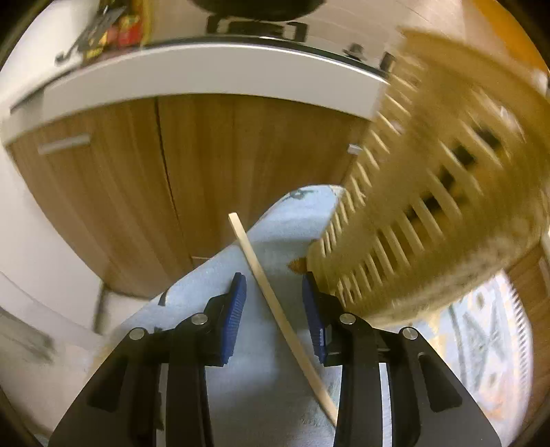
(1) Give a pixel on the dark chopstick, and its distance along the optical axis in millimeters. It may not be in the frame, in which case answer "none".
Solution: none
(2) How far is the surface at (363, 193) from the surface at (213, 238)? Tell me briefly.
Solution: Straight line: 337 mm.
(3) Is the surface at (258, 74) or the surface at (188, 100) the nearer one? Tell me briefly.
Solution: It looks like the surface at (258, 74) is nearer.
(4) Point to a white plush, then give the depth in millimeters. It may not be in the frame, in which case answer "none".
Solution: none
